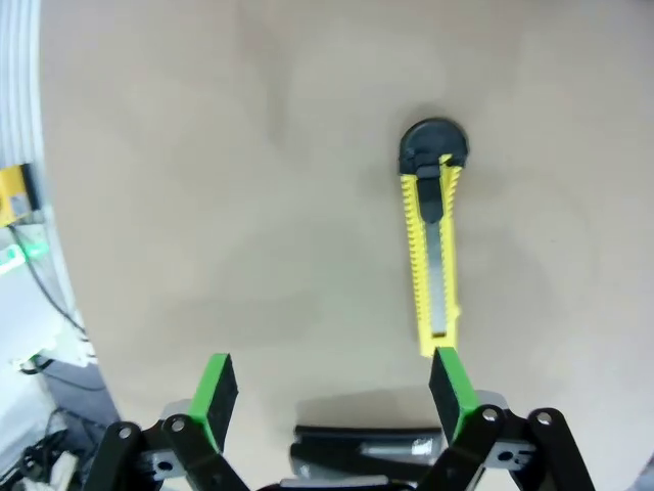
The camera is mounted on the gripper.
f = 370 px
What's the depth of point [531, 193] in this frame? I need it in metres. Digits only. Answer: 0.190
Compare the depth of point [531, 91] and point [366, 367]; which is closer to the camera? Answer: point [531, 91]
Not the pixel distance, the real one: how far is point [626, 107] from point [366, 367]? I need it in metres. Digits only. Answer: 0.246
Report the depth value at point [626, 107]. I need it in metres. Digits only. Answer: 0.158
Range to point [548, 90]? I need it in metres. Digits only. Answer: 0.167
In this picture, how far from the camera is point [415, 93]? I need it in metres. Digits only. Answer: 0.183
